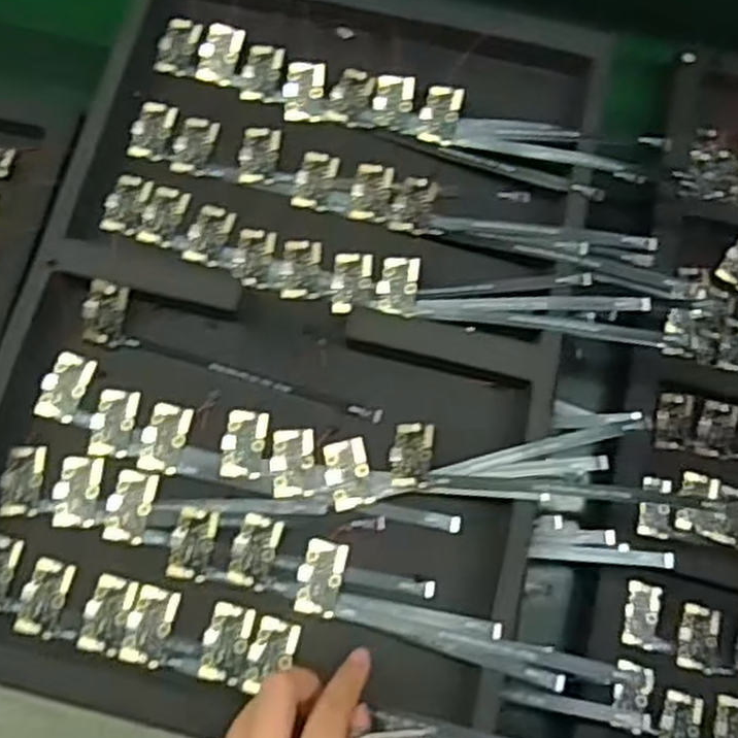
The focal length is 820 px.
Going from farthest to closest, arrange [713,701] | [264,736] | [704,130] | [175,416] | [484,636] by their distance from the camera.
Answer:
[704,130] > [713,701] > [175,416] > [484,636] > [264,736]

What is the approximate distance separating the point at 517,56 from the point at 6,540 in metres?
0.415

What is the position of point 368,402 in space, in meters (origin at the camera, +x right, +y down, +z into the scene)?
(-0.001, 0.018, 0.471)

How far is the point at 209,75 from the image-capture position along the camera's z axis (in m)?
0.510

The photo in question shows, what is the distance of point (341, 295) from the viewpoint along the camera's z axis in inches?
18.92

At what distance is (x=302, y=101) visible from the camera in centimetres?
50.3

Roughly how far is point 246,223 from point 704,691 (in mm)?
395

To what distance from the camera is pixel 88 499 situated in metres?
0.455

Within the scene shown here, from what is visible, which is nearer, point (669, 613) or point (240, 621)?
point (240, 621)

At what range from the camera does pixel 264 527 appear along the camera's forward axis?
0.452m

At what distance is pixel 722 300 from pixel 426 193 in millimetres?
225

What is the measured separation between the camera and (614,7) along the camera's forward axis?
85.3 cm

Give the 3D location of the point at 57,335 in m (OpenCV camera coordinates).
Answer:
(-0.179, -0.020, 0.467)

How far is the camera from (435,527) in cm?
45.6

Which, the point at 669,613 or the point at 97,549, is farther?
the point at 669,613

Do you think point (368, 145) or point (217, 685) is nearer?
point (217, 685)

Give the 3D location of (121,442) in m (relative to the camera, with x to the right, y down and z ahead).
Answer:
(-0.139, 0.040, 0.461)

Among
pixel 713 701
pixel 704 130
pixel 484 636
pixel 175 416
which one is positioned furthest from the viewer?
pixel 704 130

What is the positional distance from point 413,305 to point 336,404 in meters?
0.072

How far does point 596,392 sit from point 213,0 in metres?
0.377

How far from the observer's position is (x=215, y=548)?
45.0cm

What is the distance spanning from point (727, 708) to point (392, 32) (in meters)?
0.458

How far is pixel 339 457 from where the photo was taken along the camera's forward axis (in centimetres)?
46.2
